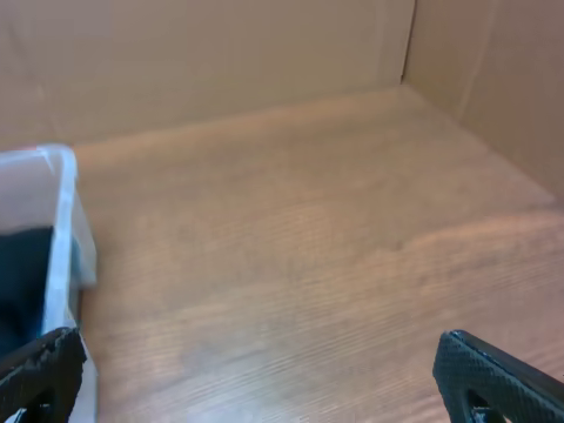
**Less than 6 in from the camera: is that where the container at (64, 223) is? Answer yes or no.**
no

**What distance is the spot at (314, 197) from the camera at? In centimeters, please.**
It's 53.2 cm away.

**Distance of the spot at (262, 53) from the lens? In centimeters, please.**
Somewhere near 64.6 cm.

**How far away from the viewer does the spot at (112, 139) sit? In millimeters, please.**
Depth: 633 mm.

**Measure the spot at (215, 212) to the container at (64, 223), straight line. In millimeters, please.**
It comes to 220 mm.

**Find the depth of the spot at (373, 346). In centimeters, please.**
Around 38.1 cm.

